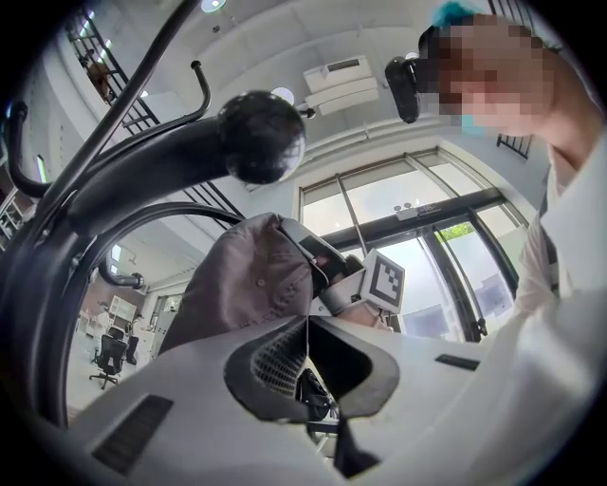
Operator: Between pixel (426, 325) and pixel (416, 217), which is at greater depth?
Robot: pixel (416, 217)
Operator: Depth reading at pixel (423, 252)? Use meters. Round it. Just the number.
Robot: 1.4
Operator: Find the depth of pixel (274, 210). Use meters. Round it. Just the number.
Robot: 2.6
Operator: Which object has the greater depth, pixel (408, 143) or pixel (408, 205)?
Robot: pixel (408, 143)
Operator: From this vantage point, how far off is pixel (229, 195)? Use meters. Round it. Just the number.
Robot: 2.8
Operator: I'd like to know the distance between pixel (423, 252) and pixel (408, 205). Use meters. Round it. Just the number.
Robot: 0.7
